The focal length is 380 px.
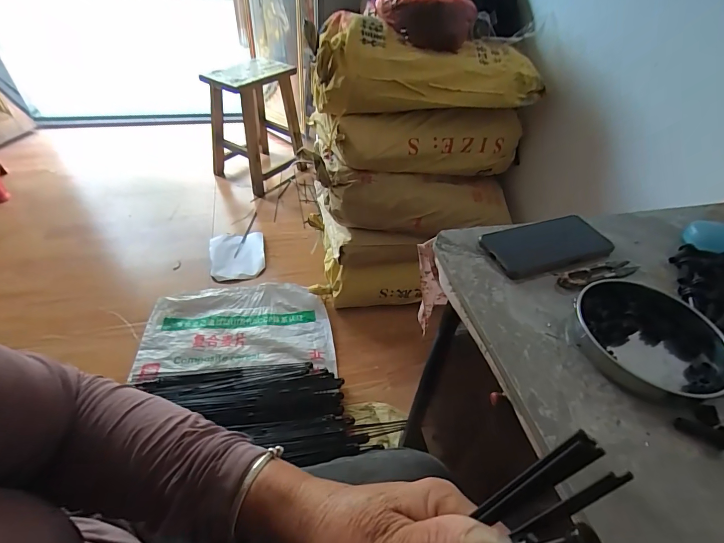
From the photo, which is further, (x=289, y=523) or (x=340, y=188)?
(x=340, y=188)

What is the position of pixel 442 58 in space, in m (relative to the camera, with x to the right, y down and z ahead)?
(0.226, -0.595, 1.063)

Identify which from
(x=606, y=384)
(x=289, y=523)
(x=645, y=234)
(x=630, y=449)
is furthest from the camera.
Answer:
(x=645, y=234)

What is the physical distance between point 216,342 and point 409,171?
0.865 meters

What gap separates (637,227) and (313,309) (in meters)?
1.054

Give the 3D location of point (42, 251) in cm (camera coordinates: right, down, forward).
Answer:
(-158.4, -10.0, 188.1)

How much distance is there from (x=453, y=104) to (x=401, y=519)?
3.772 feet

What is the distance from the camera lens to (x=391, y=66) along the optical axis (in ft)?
3.377

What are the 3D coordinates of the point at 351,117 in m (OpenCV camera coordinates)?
(-0.031, -0.450, 1.106)

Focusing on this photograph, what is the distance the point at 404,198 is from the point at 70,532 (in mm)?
1105

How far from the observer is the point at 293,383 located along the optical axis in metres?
1.192

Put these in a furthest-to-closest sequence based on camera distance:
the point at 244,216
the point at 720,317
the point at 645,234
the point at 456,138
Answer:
the point at 244,216 → the point at 456,138 → the point at 645,234 → the point at 720,317

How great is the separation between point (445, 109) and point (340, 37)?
365 millimetres

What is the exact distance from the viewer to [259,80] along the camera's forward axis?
189.8 centimetres

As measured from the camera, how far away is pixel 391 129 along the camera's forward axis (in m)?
1.151

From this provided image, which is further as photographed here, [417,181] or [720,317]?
[417,181]

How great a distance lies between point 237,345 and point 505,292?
41.80 inches

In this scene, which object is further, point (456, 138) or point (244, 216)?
point (244, 216)

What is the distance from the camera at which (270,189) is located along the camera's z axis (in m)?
2.143

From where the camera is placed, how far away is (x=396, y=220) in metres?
1.246

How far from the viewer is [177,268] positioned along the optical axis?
1.595 meters

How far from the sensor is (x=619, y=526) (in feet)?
0.898

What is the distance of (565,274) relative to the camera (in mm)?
465
